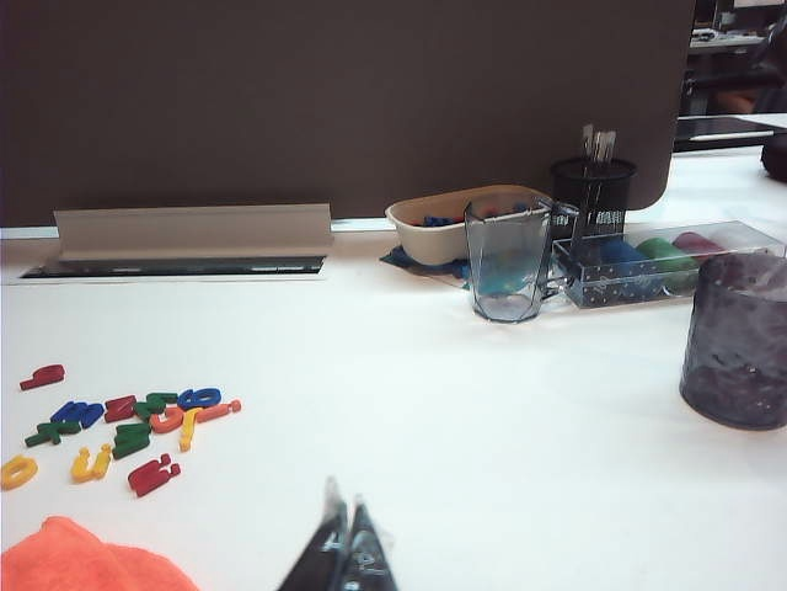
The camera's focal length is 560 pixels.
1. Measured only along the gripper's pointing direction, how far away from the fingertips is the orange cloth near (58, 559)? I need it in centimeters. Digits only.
10.5
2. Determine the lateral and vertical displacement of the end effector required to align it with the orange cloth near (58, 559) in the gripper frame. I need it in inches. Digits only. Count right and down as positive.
[-6.5, 7.1]
